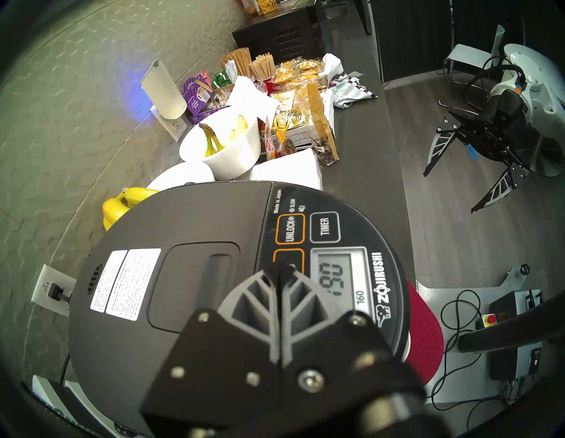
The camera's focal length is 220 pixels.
As seen in the photo, which lies farther from the camera: point (200,161) or point (201,322)? -> point (200,161)
How far is it from the orange-framed button at (294,256) over to point (320,344) (inches)? Round it. -> 2
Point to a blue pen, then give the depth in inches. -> blue pen not found
Guess how far point (232,274) is from the lens. Use inches. Round it. -> 5
